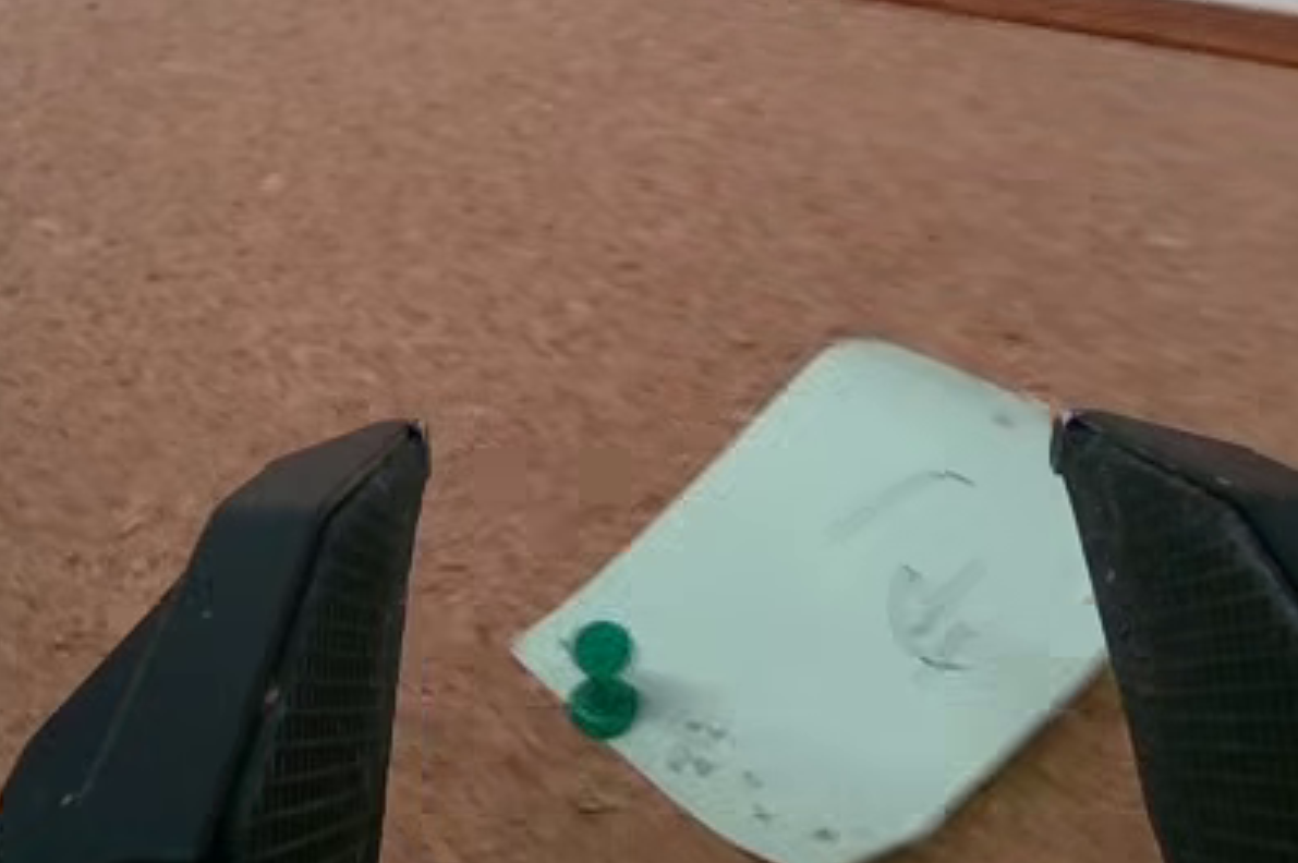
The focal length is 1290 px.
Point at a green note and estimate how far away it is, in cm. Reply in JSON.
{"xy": [864, 603], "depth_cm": 14.7}
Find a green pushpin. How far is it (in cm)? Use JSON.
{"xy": [603, 678], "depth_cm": 13.8}
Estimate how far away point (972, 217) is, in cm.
20.3
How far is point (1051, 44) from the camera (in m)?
0.24
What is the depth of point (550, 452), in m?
0.17
